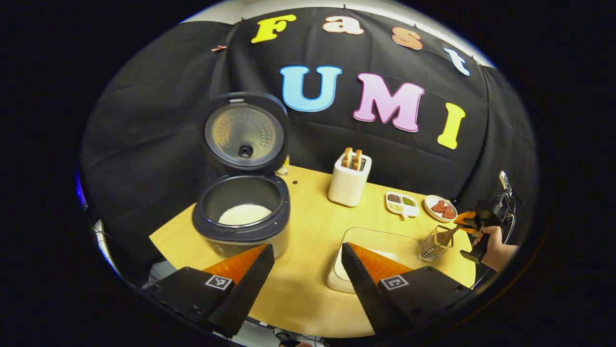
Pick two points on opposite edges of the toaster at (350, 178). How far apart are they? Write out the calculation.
Real size: about 12.4 cm
Endpoints: (332, 173), (365, 183)
Apparent size = sqrt((365 - 332)^2 + (183 - 173)^2) = 34 px
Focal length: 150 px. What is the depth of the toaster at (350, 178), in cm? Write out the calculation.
Depth = focal length * real size / apparent size = 150 * 12.4 / 34 = 54.7 cm
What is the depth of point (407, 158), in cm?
70.2
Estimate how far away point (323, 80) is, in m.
0.651
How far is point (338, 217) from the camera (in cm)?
52.3
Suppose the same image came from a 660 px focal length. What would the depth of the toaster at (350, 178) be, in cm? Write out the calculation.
Depth = focal length * real size / apparent size = 660 * 12.4 / 34 = 240.7 cm
